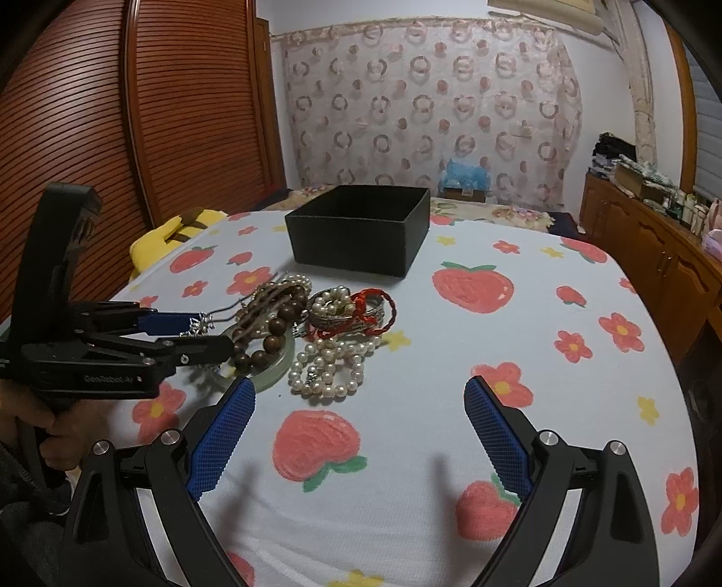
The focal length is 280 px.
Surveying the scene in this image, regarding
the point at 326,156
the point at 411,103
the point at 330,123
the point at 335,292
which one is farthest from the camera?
the point at 326,156

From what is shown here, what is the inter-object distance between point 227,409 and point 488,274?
0.253 m

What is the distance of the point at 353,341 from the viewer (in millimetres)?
196

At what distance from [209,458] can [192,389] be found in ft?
0.435

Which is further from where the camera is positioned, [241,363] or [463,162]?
[463,162]

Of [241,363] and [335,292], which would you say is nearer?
[241,363]

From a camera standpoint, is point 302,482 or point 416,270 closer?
point 302,482

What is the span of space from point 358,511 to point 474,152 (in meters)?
2.189

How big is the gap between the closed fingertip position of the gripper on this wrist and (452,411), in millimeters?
62

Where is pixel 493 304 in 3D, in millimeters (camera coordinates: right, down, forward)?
(115, 0, 220)

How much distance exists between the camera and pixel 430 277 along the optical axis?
10.20 inches

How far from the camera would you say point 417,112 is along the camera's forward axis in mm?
1658

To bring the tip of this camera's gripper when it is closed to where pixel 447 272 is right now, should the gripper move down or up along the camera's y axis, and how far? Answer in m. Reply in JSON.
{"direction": "up", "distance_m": 0.068}

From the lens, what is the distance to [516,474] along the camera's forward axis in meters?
0.061

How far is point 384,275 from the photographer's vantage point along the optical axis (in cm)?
26.7

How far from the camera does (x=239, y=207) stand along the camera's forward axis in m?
1.160

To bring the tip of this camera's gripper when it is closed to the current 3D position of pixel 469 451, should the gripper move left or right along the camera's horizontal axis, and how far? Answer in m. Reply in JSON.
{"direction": "right", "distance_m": 0.058}

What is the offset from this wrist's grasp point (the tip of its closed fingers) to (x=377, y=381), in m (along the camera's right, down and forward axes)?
(0.010, 0.012, 0.043)

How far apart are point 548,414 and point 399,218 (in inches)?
11.31

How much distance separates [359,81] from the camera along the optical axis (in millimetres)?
1606

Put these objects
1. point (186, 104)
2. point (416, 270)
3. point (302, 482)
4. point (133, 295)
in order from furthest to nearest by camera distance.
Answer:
point (186, 104) > point (133, 295) > point (416, 270) > point (302, 482)

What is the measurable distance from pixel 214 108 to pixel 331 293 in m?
1.180

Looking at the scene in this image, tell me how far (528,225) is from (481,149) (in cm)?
100.2

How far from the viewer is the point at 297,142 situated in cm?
205.5

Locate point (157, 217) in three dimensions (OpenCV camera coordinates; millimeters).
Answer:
(-708, -304, 749)

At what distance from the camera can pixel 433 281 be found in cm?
25.3

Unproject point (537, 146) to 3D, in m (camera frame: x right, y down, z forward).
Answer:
(1.277, -1.138, 1.457)
